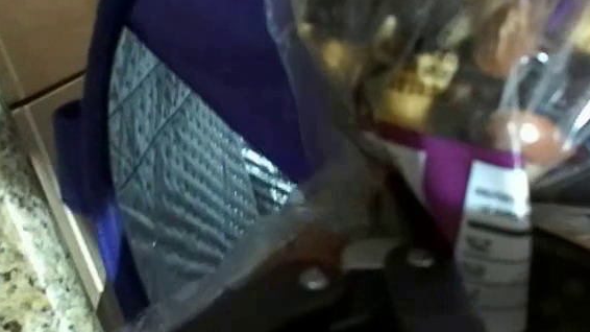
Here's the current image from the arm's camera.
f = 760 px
Q: Compute the depth of point (473, 260) in camera coordinates.
a: 3 inches
b: 5 inches
c: 10 inches
A: b
Q: How far from point (526, 293) is point (421, 180)?
a: 2 inches
b: 1 inch
A: b
Q: whether point (526, 293) is farther from the viewer than point (46, 193)
a: No
b: Yes
A: a
Q: depth from camera for point (270, 322)
a: 4 inches
b: 2 inches
c: 3 inches
d: 7 inches
A: a
Q: In this picture, how far from the camera is point (421, 180)?
a: 2 inches
b: 5 inches
c: 3 inches
A: b
Q: the depth at point (522, 287)?
a: 2 inches
b: 25 inches
c: 5 inches
d: 11 inches
A: c
Q: Find the distance between point (524, 312) and the camera.
a: 11 inches
b: 1 inch
c: 3 inches
d: 5 inches
A: d
